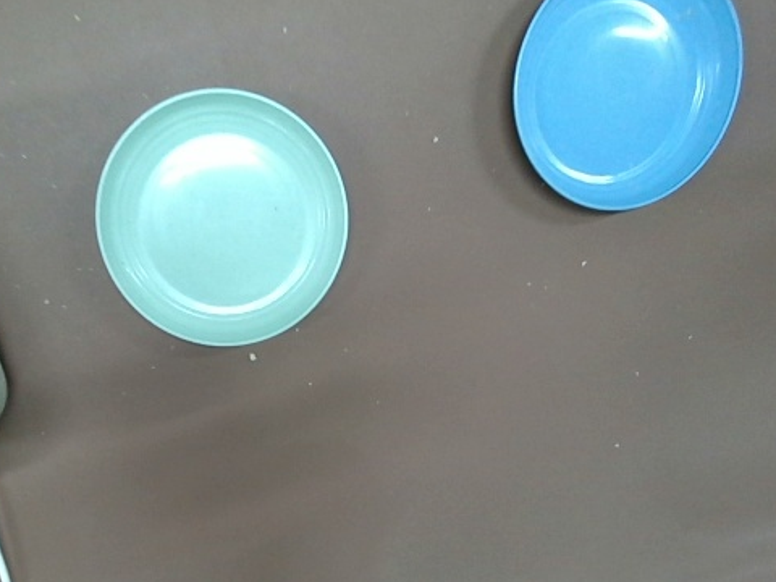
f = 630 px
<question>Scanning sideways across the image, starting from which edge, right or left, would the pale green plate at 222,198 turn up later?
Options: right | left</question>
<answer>right</answer>
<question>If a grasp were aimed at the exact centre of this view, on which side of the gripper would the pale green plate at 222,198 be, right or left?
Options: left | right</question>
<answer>left</answer>
